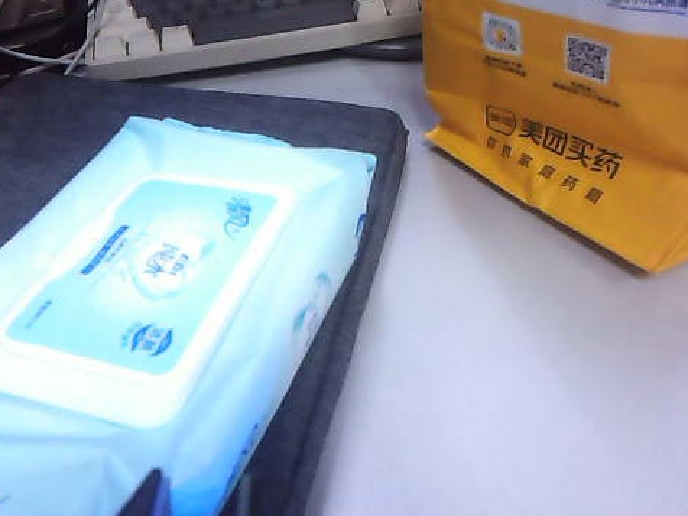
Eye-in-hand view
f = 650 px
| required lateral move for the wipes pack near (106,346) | Left. |
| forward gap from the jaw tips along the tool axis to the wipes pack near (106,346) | 0.09m. |
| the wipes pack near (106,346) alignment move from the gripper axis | Left: 0.04m / down: 0.05m. |
